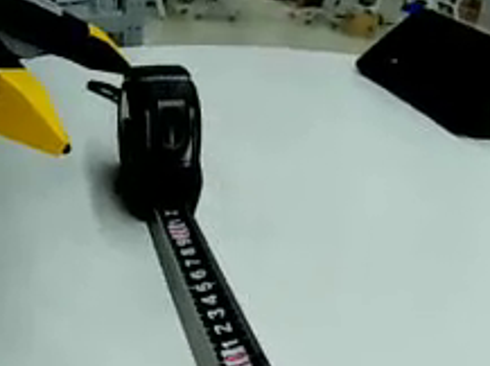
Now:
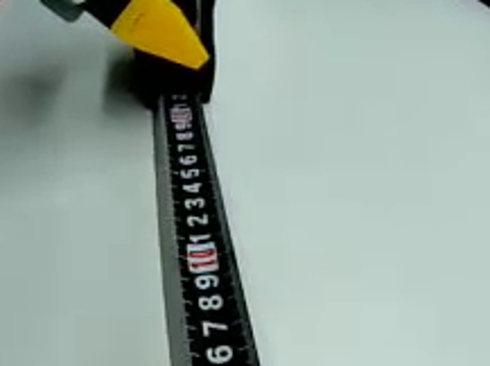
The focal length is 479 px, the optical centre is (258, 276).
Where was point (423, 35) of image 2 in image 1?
[357, 137]
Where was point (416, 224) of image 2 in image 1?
[379, 315]
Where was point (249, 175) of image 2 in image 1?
[238, 278]
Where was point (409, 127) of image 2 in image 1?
[360, 230]
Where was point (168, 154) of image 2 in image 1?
[171, 261]
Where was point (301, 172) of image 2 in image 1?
[280, 275]
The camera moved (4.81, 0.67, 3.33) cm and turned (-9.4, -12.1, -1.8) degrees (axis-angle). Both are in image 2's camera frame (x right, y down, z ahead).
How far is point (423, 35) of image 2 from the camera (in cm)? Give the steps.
Match in image 1: (357, 137)
Lens distortion: too large to triangulate
Estimated depth ≈ 34.6 cm
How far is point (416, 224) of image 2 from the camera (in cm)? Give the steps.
Match in image 1: (379, 315)
Lens distortion: too large to triangulate
Estimated depth ≈ 20.2 cm
